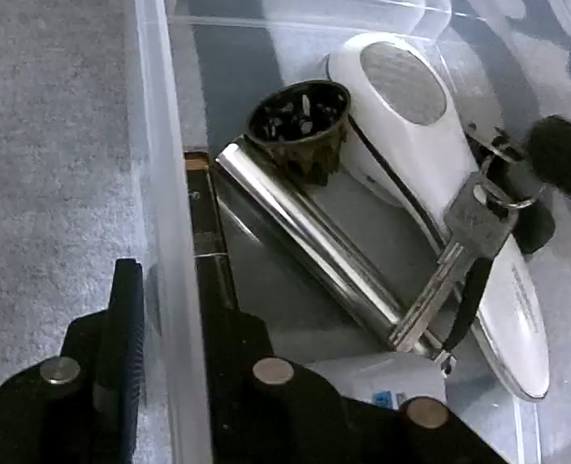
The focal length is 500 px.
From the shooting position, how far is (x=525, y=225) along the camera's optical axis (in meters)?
0.172

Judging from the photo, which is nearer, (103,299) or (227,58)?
(103,299)

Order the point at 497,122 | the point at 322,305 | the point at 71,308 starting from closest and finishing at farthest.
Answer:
the point at 71,308 < the point at 322,305 < the point at 497,122

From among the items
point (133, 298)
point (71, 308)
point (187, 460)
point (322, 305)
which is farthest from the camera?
point (322, 305)

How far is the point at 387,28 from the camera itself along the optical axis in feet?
0.690

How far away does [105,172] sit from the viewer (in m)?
0.147

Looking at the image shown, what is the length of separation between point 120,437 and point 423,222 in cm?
11.7

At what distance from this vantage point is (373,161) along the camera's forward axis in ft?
0.513

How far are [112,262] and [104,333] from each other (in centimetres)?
6.0

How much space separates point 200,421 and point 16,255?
9.1 cm

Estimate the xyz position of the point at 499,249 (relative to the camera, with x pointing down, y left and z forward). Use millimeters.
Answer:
(8, -70, 152)

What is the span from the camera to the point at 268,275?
6.13 inches

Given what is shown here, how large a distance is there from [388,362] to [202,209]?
69mm

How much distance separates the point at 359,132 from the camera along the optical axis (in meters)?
0.153

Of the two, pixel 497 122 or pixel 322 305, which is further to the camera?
pixel 497 122

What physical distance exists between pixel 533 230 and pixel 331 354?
8.9cm

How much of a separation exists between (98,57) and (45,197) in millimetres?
56

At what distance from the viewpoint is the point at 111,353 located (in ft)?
0.256

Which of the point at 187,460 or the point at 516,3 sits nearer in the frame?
the point at 187,460

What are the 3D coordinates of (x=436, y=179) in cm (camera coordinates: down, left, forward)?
(-1.5, -4.8, 15.2)

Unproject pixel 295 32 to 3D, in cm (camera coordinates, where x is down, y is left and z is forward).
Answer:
(-8.0, -0.6, 19.2)

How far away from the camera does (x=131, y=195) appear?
147 mm

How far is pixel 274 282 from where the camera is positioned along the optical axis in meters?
0.156
